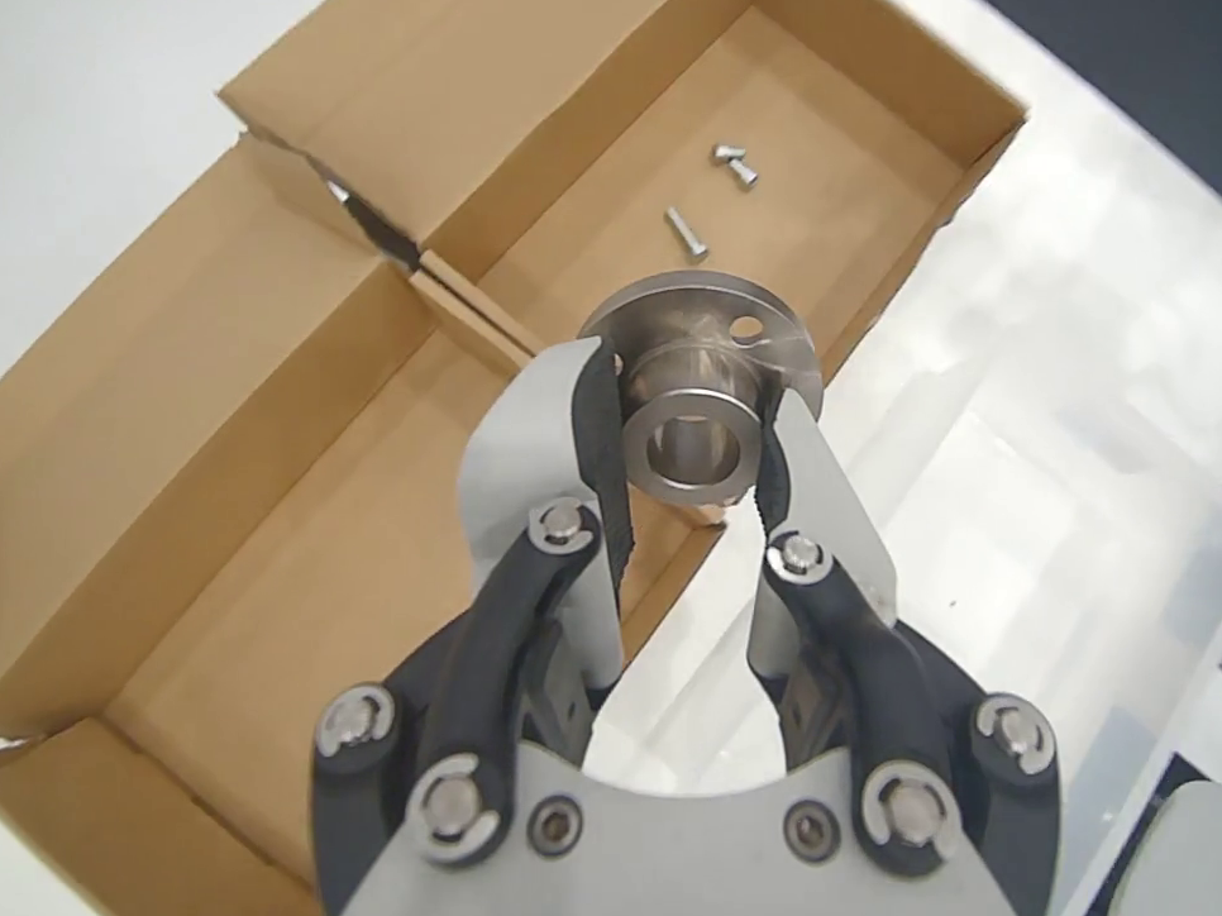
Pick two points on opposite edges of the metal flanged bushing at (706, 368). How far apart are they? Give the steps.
Actual size ≈ 4.8 cm
Edges: (675, 273), (747, 490)
Apparent size = sqrt((747 - 675)^2 + (490 - 273)^2) = 229 px
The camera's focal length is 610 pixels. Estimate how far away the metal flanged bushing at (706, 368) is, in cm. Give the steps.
Depth = focal length * actual size / apparent size = 610 * 4.8 / 229 = 12.8 cm
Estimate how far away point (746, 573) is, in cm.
36.8
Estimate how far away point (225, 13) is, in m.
1.150
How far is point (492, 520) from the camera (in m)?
0.095
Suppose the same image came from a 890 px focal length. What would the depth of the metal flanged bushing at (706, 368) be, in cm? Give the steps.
Depth = focal length * actual size / apparent size = 890 * 4.8 / 229 = 18.7 cm
